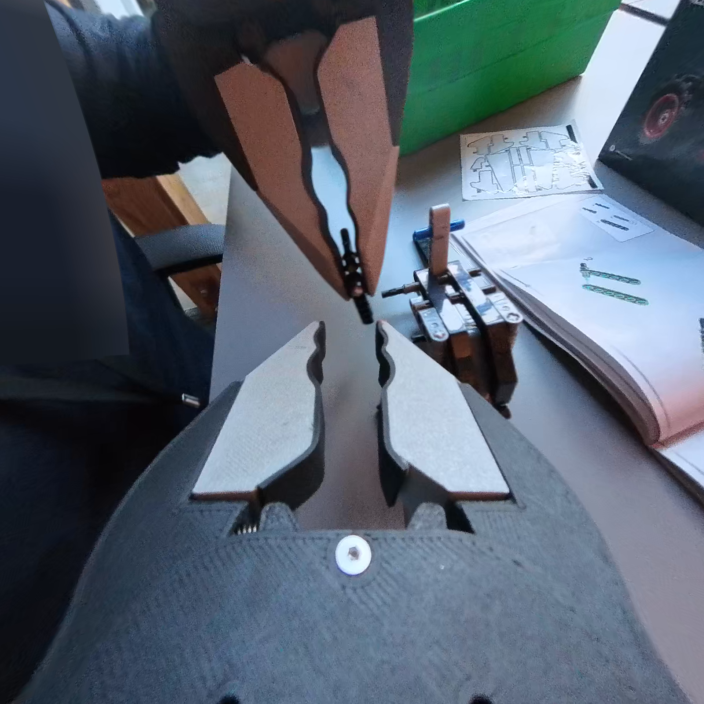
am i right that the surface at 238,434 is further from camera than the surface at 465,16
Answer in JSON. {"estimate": false}
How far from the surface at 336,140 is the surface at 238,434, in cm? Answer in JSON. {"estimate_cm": 11.8}
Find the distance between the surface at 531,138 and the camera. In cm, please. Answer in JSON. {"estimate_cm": 30.1}
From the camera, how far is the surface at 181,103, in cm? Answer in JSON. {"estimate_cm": 24.7}
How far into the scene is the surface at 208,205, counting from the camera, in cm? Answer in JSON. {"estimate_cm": 177.3}
